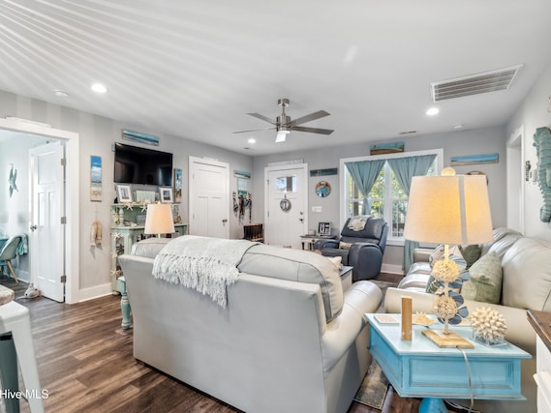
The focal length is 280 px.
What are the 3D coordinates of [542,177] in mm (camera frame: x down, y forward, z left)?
(-251, 2434, -2301)

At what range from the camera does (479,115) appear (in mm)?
3906

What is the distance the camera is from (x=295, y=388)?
1.36m

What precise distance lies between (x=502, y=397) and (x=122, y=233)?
406 cm

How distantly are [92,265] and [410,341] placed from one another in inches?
154

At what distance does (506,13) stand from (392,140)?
3.53m

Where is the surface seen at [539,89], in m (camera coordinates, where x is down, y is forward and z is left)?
(-1.12, 2.69, -2.51)

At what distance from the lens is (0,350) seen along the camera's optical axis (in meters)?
1.18

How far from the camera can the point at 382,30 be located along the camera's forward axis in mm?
1982

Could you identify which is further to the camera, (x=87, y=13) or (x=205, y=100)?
(x=205, y=100)

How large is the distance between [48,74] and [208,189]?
3.26 meters

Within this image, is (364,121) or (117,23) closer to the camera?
(117,23)

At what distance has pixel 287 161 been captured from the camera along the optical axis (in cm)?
644

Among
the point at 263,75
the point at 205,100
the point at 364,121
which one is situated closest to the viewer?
the point at 263,75

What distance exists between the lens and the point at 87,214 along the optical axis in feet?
11.9

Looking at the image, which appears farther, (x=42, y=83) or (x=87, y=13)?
(x=42, y=83)

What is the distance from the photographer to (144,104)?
3397mm

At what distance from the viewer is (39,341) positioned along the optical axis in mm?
2436

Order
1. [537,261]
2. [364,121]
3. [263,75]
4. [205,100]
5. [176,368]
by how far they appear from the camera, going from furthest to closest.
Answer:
[364,121] → [205,100] → [263,75] → [176,368] → [537,261]

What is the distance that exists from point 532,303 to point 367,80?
225 centimetres

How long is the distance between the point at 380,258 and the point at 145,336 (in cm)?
370

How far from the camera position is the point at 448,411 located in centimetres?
170

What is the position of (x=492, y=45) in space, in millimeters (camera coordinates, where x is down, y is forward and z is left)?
(-1258, 2201, -1695)
